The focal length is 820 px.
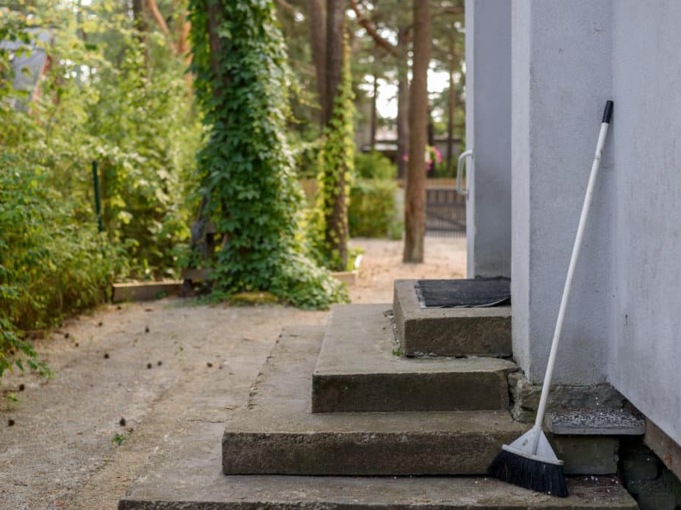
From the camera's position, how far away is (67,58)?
947cm

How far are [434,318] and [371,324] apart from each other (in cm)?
114

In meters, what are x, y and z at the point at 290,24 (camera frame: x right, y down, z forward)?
(-1.44, -6.66, 23.72)

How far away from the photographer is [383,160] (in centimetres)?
2782

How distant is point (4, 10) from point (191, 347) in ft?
12.1

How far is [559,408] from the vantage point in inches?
142

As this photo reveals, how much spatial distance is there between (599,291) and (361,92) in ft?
104

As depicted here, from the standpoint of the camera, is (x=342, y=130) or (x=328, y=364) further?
(x=342, y=130)

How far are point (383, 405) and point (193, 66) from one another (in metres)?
7.04

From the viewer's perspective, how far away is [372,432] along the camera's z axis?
3.60m

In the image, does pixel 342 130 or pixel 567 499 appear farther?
pixel 342 130

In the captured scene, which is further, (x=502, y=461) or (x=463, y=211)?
(x=463, y=211)

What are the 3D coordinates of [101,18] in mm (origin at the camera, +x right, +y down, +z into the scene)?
(-3654, -3631, 12536)

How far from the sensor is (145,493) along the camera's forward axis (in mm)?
3413

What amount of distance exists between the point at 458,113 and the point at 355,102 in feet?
50.7

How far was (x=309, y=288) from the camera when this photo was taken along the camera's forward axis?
9949mm

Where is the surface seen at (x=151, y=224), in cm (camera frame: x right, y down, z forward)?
(-263, -42, 1136)

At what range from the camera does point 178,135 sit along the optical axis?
39.5 ft

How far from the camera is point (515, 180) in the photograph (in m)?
4.00

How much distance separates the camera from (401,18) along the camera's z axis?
25508mm

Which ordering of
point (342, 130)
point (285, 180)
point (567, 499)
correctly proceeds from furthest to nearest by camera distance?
point (342, 130), point (285, 180), point (567, 499)

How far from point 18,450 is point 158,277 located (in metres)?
6.73

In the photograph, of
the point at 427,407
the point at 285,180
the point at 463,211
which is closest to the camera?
the point at 427,407
